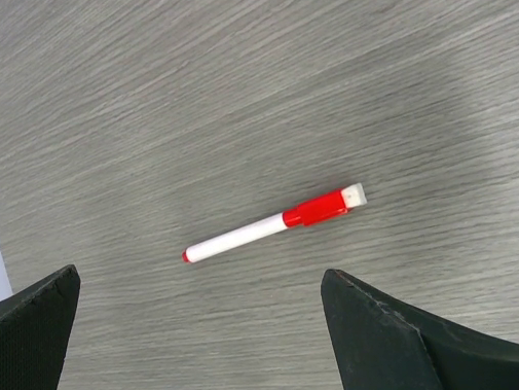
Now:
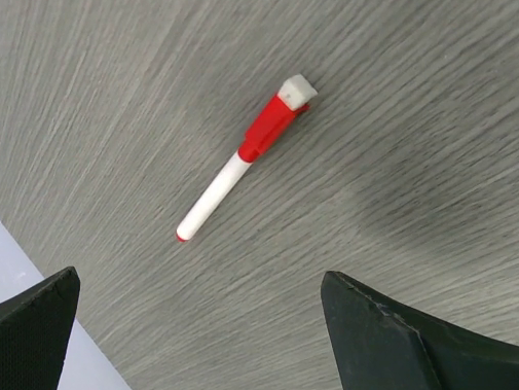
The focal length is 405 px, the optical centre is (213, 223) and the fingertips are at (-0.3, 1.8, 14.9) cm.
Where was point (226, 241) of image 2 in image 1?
[225, 277]
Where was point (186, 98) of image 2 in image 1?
[253, 152]
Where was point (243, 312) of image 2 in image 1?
[207, 340]
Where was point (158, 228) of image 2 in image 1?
[162, 240]
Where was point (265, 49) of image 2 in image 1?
[340, 152]
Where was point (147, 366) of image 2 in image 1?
[71, 357]
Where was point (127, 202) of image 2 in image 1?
[144, 205]
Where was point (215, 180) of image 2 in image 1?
[247, 227]
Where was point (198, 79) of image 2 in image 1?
[272, 144]
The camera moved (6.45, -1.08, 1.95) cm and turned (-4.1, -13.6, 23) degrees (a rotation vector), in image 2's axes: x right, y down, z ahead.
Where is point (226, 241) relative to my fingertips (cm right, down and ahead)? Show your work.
Match in image 1: (225, 277)
Lens distortion: small
Corrected for the turn = (225, 277) rotated by (4.1, 13.6, -23) degrees = (336, 221)
Disparity in x = 336 - 226 = 110 px
Pixels from centre = 336 - 213 = 123 px
Depth = (focal length * move right - pixels from centre * move ahead) / disparity = (405 * 6.45 - 123 * 1.95) / 110 = (2612.25 - 239.85) / 110 = 2372.4 / 110 = 21.6 cm
Right of the camera = (x - centre x) * depth / focal length = (226 - 213) * 21.6 / 405 = 0.7 cm
Down from the camera = (y - centre y) * depth / focal length = (241 - 223) * 21.6 / 405 = 1.0 cm
Offset = (right, down, depth) - fingertips = (0.7, 1.0, 21.6) - (-0.3, 1.8, 14.9) = (1.0, -0.8, 6.7) cm
Between the fingers? no
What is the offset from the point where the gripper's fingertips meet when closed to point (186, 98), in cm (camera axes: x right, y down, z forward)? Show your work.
Match in image 1: (253, 152)
Lens distortion: small
Corrected for the turn = (253, 152) rotated by (4.1, 13.6, -23) degrees = (313, 88)
Disparity in x = 313 - 186 = 127 px
Pixels from centre = 313 - 213 = 100 px
Depth = (focal length * move right - pixels from centre * move ahead) / disparity = (405 * 6.45 - 100 * 1.95) / 127 = (2612.25 - 195) / 127 = 2417.25 / 127 = 19.0 cm
Right of the camera = (x - centre x) * depth / focal length = (186 - 213) * 19.0 / 405 = -1.3 cm
Down from the camera = (y - centre y) * depth / focal length = (98 - 223) * 19.0 / 405 = -5.9 cm
Offset = (right, down, depth) - fingertips = (-1.3, -5.9, 19.0) - (-0.3, 1.8, 14.9) = (-1.0, -7.7, 4.1) cm
Between the fingers? no
